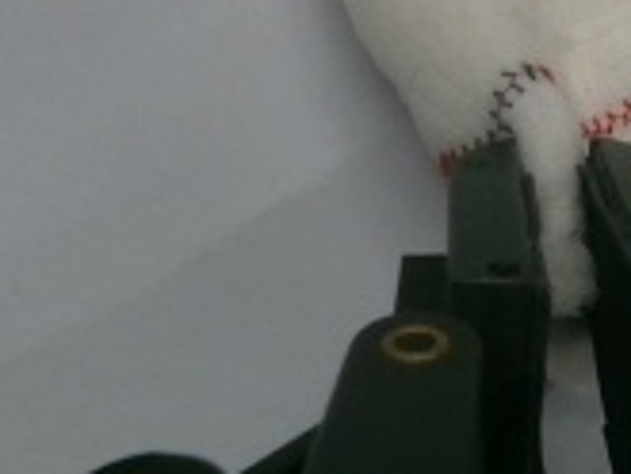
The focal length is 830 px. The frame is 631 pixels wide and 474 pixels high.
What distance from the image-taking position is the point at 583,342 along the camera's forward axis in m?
0.10

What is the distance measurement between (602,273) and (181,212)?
64mm

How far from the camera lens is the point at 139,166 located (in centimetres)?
12.8

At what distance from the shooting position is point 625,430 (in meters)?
0.08

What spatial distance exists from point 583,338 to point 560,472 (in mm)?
24

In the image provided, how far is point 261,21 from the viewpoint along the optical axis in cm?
13.6

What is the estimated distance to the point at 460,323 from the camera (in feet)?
0.24

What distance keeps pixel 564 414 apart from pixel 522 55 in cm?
4.3

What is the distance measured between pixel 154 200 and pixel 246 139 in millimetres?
16

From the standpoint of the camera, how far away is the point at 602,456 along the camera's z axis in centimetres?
10.9

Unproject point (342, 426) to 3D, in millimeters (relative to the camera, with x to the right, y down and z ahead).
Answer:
(2, 14, 63)

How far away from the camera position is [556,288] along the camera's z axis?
8.9 centimetres

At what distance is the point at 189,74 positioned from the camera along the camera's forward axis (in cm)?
13.3

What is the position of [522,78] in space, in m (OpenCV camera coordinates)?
(0.024, -0.018, 0.094)

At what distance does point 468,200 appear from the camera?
85mm

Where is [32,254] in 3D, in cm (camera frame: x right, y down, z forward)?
(-3.8, 0.2, 12.4)

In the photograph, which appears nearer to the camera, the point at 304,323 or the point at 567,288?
the point at 567,288

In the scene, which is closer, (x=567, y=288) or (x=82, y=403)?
(x=567, y=288)

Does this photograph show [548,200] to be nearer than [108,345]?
Yes

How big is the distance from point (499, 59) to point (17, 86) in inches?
3.00

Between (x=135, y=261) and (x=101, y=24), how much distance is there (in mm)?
41
